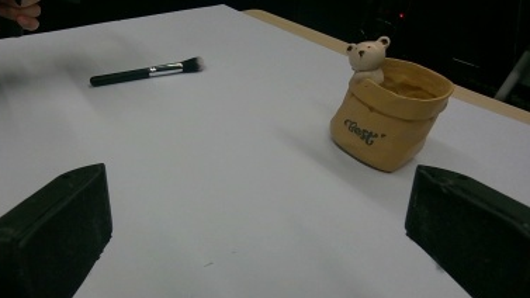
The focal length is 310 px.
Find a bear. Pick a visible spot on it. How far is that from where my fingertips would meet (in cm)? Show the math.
Where the fingertips would meet: pixel (255, 173), depth ~ 11.2 cm
Bear: pixel (364, 54), depth ~ 24.1 cm
Forward = object depth - fingertip depth = 24.1 - 11.2 = 12.9 cm
Right of the fingertips ~ 9.7 cm
Down from the fingertips ~ -8.7 cm
Distance = sqrt(forward**2 + right**2 + down**2) = sqrt(12.9**2 + 9.7**2 + (-8.7)**2) = 18.3 cm
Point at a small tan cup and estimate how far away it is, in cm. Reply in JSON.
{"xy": [384, 118], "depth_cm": 24.7}
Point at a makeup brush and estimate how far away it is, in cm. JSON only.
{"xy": [189, 66], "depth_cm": 42.5}
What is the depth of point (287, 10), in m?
1.61
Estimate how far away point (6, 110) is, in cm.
34.6
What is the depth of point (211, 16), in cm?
63.1
